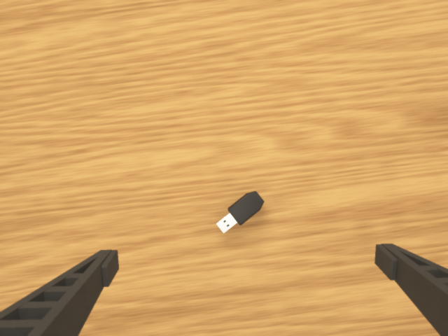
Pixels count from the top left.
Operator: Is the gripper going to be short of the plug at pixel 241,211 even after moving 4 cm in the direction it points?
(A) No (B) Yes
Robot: (B)
